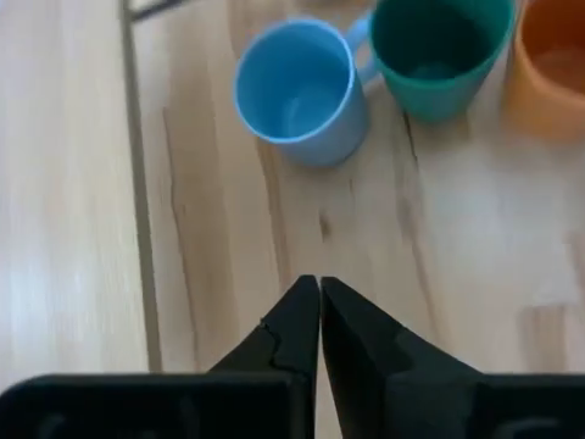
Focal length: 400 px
(1) Work out how far the blue mug at (297, 103) is from the camera's viewpoint.
Solution: 33.7cm
(2) Find the distance between pixel (293, 334) and the camera.
Solution: 7.0cm
(3) Pixel (513, 371) vs pixel (63, 312): is the first one farther from the camera? Return a boolean.
Solution: true
(4) What's the camera depth reading for pixel (354, 414)?
Solution: 7.2cm
(5) Estimate depth: pixel (177, 56).
Solution: 41.6cm
(6) Pixel (318, 262) is less than 60cm from camera, true? Return a boolean.
Solution: true
(7) What depth does the camera see pixel (37, 168) at?
Solution: 25.8cm
